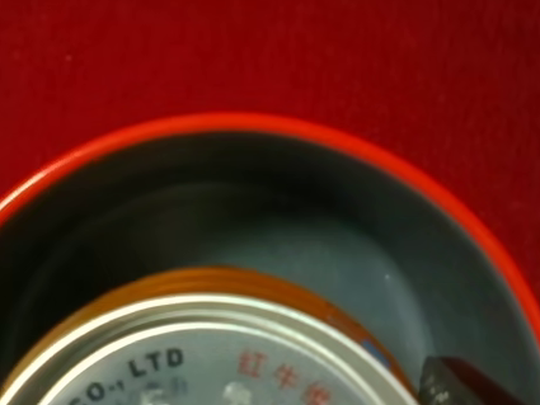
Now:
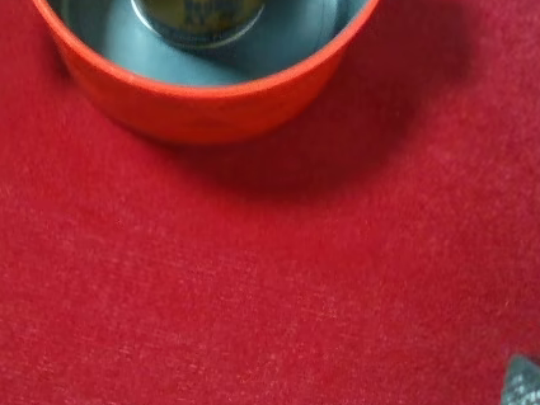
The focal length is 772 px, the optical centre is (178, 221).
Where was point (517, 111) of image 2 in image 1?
out of view
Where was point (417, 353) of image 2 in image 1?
out of view
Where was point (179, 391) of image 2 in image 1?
out of view
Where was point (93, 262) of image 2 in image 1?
out of view
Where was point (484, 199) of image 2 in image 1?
out of view
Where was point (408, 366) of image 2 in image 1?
out of view
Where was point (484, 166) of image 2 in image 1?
out of view
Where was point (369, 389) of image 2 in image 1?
out of view
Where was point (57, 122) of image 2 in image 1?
out of view
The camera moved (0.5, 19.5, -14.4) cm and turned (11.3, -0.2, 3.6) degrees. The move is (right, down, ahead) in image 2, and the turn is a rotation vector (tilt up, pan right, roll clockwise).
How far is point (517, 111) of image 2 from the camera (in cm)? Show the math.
Same point in image 1: out of view, so can't triangulate
Depth by eye ~ 35.1 cm
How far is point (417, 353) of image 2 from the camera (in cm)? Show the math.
Same point in image 1: out of view, so can't triangulate
Depth by eye ~ 32.7 cm
